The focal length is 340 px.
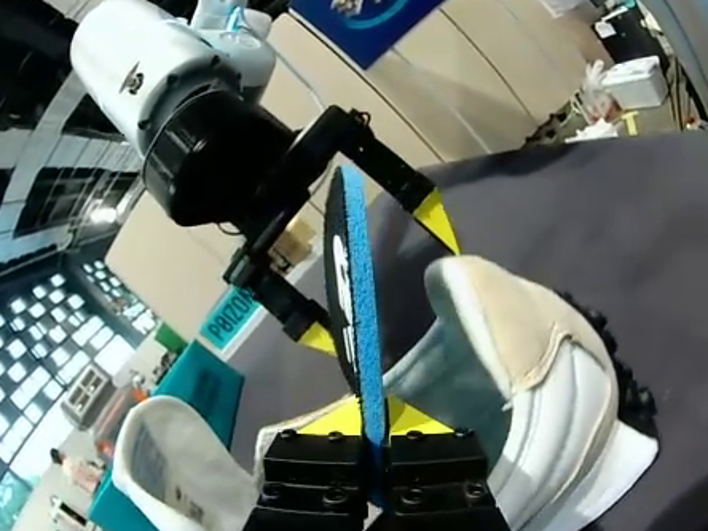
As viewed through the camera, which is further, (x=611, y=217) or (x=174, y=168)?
(x=611, y=217)

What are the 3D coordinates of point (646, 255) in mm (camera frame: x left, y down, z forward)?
(-186, -7, 156)

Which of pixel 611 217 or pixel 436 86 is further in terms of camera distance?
pixel 436 86

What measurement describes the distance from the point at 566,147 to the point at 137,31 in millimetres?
451

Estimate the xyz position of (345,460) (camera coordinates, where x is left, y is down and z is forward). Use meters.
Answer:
(0.003, 0.049, 0.076)

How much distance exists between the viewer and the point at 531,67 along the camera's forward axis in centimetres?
194.6

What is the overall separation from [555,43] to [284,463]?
298.3cm

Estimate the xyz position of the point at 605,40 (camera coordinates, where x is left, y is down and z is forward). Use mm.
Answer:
(-1635, -1526, 1388)

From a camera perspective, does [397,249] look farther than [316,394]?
Yes

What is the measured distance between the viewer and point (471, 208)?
421mm

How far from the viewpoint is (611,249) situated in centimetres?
18.6

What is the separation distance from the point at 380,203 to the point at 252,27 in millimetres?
524

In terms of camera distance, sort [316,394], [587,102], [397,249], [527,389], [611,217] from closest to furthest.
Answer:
[527,389] → [611,217] → [316,394] → [397,249] → [587,102]

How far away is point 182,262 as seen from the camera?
228.5 cm

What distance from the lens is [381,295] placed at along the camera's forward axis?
0.44 metres

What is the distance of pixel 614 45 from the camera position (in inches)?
53.28

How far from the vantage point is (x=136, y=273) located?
2268 mm

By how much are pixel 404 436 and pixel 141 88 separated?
237 mm

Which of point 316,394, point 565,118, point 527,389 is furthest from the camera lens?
point 565,118

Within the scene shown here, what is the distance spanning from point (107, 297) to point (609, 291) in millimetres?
8168

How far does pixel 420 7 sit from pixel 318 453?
1.93 m

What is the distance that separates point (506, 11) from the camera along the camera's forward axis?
5.829 feet

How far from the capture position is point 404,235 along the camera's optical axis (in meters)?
0.55
